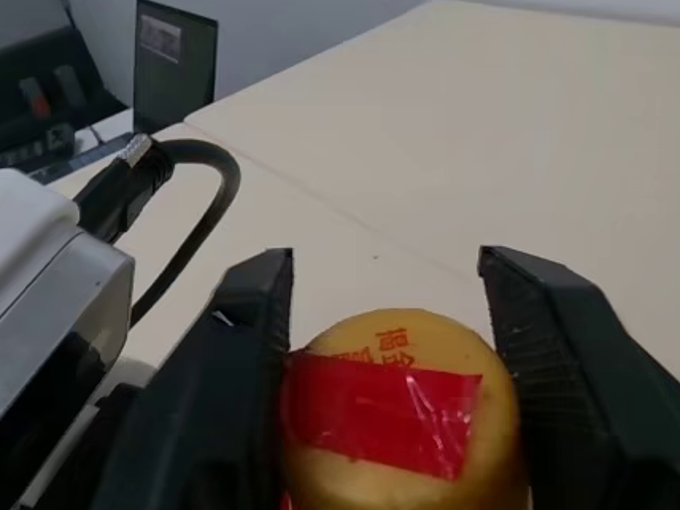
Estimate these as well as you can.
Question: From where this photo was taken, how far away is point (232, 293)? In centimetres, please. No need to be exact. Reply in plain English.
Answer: The distance between the camera and point (232, 293) comes out to 8 cm.

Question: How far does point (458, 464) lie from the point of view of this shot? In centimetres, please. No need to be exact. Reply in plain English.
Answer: The camera sees point (458, 464) at a depth of 7 cm.

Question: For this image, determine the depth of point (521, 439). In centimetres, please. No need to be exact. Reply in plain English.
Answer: Point (521, 439) appears at a camera distance of 8 cm.

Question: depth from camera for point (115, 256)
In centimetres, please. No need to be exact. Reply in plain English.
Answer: The depth of point (115, 256) is 10 cm.

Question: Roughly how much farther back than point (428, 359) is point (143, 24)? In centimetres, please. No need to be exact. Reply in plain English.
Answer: In this image, point (143, 24) is behind point (428, 359) by roughly 82 cm.

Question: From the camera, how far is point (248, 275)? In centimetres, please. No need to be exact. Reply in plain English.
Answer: Point (248, 275) is at a depth of 9 cm.

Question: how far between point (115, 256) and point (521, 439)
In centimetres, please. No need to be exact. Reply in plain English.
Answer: A straight line from point (115, 256) to point (521, 439) would be 7 cm long.

